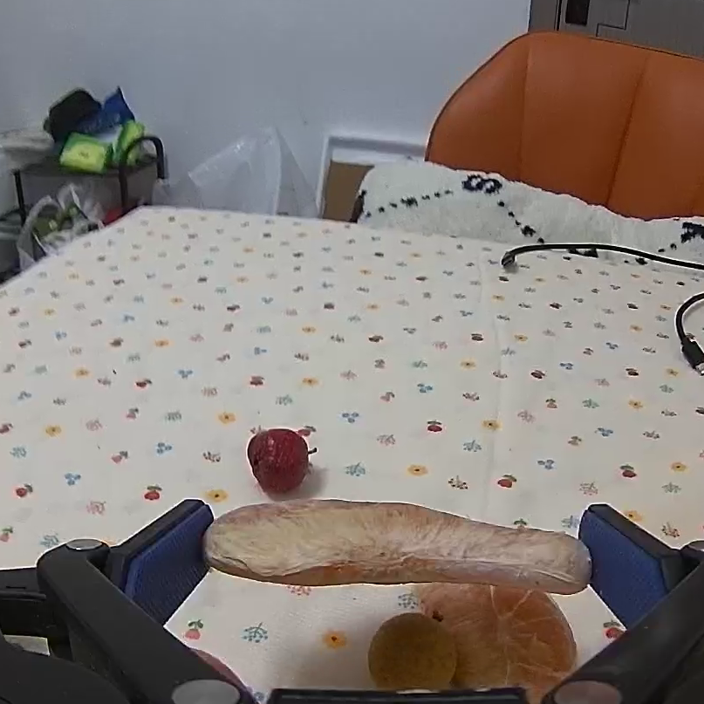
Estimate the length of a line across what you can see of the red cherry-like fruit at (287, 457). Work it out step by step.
Real size ≈ 2.2 cm
Opposite edges: (251, 468), (308, 452)
Apparent size = √((308 - 251)² + (468 - 452)²) = 59 px
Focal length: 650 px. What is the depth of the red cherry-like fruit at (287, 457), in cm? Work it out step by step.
Distance from the camera = focal length · real size / apparent size = 650 · 2.2 / 59 = 24.2 cm
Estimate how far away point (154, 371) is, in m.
0.306
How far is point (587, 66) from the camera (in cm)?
78.4
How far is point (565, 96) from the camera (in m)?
0.792
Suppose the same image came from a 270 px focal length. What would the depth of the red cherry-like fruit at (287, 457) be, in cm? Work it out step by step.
Distance from the camera = focal length · real size / apparent size = 270 · 2.2 / 59 = 10.1 cm
